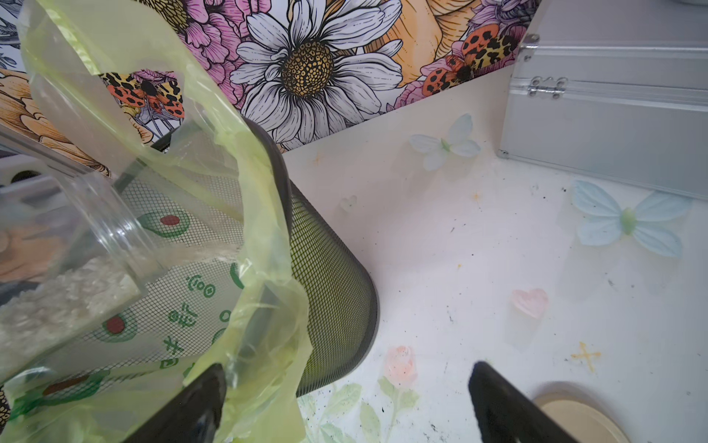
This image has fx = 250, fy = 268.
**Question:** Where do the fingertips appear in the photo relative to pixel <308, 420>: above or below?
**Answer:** Above

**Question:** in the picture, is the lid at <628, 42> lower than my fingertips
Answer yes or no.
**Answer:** No

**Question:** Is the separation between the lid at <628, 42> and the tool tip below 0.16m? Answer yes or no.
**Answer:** No

